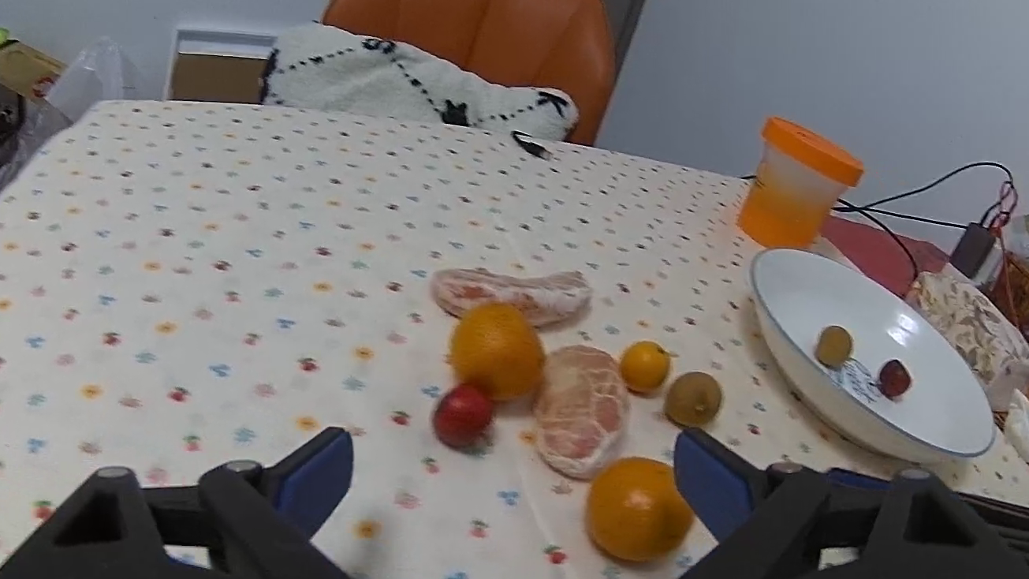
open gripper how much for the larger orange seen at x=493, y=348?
about 3.6 cm
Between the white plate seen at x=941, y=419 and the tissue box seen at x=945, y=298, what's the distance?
about 17.5 cm
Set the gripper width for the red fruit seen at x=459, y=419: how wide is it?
about 2.0 cm
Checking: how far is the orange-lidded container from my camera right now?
about 45.1 cm
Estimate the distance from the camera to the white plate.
about 31.7 cm
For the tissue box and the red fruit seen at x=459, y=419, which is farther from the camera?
the tissue box
